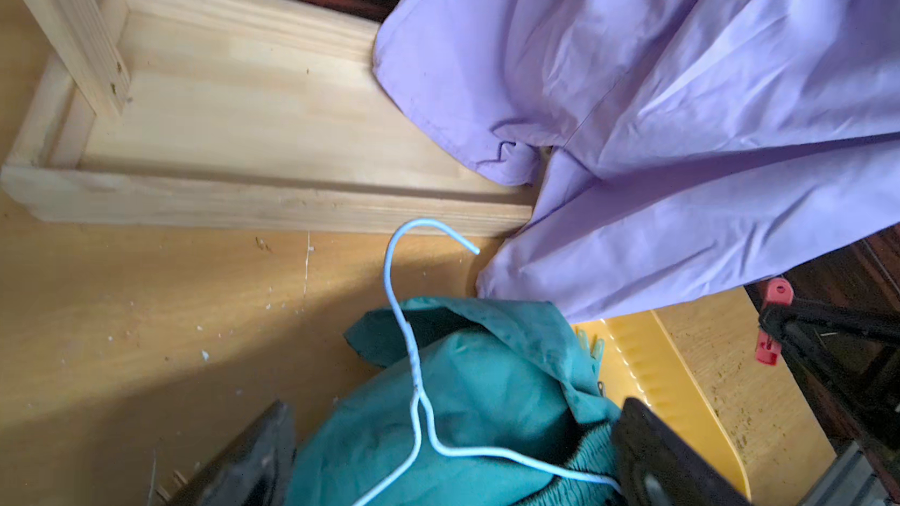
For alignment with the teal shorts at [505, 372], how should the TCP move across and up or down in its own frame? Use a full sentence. The in-plane displacement from the gripper axis to the teal shorts at [505, 372] amounts to 1.5 in right and 4.3 in down.
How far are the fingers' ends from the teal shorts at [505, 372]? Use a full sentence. The teal shorts at [505, 372] lies roughly 6.1 in from the fingertips.
